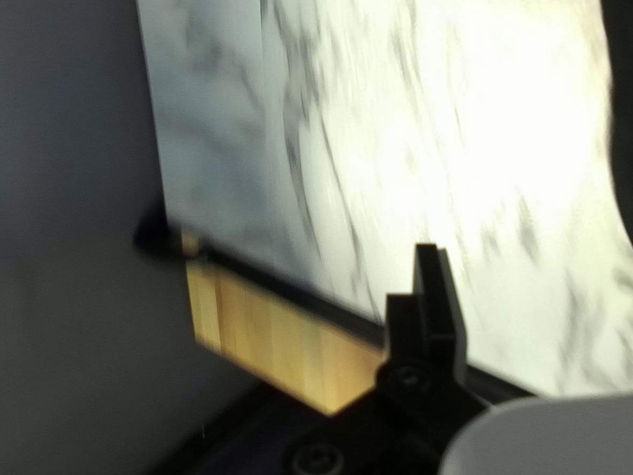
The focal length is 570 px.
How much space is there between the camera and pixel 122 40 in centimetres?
59.5

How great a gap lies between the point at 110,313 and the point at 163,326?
0.083 metres

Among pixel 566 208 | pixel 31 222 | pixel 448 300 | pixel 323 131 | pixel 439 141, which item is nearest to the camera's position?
pixel 448 300

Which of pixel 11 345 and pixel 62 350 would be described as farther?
pixel 62 350

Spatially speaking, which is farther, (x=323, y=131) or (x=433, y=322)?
(x=323, y=131)

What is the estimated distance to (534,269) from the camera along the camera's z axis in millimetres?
405

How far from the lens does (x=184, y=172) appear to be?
62.4 centimetres

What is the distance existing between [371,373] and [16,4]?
0.445 m

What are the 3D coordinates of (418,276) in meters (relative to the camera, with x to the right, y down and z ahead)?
(0.023, 0.009, 0.129)

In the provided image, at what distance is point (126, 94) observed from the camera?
617 millimetres

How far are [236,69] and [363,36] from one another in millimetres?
138

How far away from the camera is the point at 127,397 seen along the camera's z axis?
74.2cm

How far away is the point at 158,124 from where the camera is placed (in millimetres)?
620

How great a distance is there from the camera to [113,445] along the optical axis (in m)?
0.749

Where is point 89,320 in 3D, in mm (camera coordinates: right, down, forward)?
(-248, 92, 667)

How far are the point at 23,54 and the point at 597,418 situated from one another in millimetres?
571

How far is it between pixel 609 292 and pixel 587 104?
12.5 cm

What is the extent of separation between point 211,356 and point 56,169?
14.16 inches

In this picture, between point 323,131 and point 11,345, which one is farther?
point 11,345

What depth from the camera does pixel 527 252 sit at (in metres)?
0.404

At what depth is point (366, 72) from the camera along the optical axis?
17.20 inches

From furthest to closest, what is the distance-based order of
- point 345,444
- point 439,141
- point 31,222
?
point 31,222 > point 439,141 > point 345,444

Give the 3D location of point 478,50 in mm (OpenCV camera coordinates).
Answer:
(104, -119, 376)
